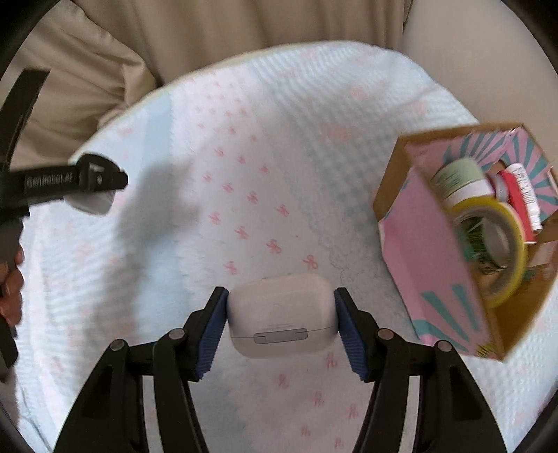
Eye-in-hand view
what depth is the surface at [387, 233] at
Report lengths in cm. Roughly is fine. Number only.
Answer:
17
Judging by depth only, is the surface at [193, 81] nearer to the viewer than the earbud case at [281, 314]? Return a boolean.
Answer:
False
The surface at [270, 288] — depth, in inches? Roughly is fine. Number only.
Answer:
4
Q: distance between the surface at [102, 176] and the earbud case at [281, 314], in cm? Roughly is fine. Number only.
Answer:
25
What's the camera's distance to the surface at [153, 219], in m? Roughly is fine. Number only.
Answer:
0.24
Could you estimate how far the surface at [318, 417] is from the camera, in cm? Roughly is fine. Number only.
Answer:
14
